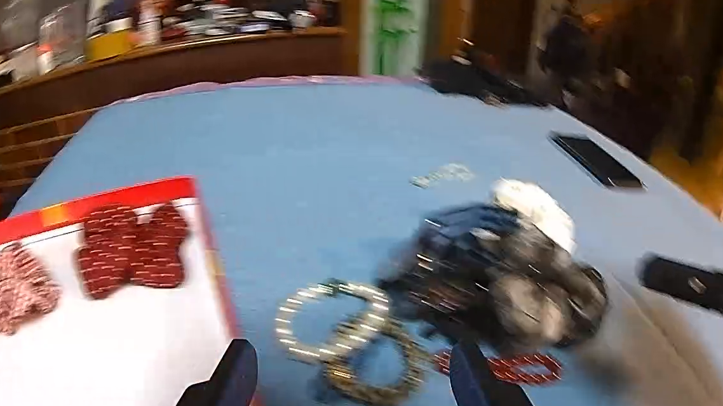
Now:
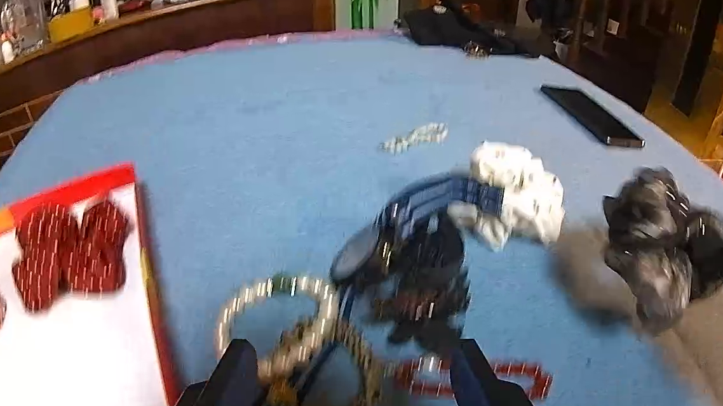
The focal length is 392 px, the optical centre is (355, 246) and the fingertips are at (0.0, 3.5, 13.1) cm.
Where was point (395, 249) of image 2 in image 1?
[430, 260]
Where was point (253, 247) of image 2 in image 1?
[305, 256]
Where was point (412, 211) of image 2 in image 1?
[443, 228]
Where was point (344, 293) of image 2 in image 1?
[389, 294]
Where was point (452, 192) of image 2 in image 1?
[475, 218]
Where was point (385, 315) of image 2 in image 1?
[424, 313]
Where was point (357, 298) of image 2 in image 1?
[400, 298]
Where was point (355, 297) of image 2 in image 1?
[398, 297]
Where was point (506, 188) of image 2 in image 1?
[522, 217]
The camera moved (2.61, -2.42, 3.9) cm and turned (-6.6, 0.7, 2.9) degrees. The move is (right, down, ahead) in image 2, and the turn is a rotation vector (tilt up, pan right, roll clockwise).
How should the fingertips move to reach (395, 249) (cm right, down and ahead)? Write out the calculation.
Match in image 1: (430, 260)
Lens distortion: small
Without the rotation = (430, 260) rotated by (6.6, -0.7, -2.9) degrees = (425, 211)
Disparity in y = 211 - 249 = -38 px
Pixels from centre = 211 - 246 = -35 px
Depth = (focal length * move down - pixels from centre * move ahead) / disparity = (392 * (-2.42) - (-35) * 3.9) / (-38) = (-948.64 - (-136.5)) / (-38) = -812.14 / (-38) = 21.4 cm
Right of the camera = (x - centre x) * depth / focal length = (395 - 355) * 21.4 / 392 = 2.2 cm
Down from the camera = (y - centre y) * depth / focal length = (249 - 246) * 21.4 / 392 = 0.2 cm
From the fingertips = (right, down, depth) - fingertips = (2.2, 0.2, 21.4) - (0.0, 3.5, 13.1) = (2.2, -3.3, 8.3) cm
Between the fingers? no
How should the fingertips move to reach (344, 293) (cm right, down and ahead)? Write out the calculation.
Match in image 1: (389, 294)
Lens distortion: small
Without the rotation = (389, 294) rotated by (6.6, -0.7, -2.9) degrees = (385, 247)
Disparity in y = 247 - 293 = -46 px
Pixels from centre = 247 - 246 = 1 px
Depth = (focal length * move down - pixels from centre * move ahead) / disparity = (392 * (-2.42) - 1 * 3.9) / (-46) = (-948.64 - 3.9) / (-46) = -952.54 / (-46) = 20.7 cm
Right of the camera = (x - centre x) * depth / focal length = (344 - 355) * 20.7 / 392 = -0.6 cm
Down from the camera = (y - centre y) * depth / focal length = (293 - 246) * 20.7 / 392 = 2.5 cm
From the fingertips = (right, down, depth) - fingertips = (-0.6, 2.5, 20.7) - (0.0, 3.5, 13.1) = (-0.6, -1.0, 7.6) cm
Between the fingers? no
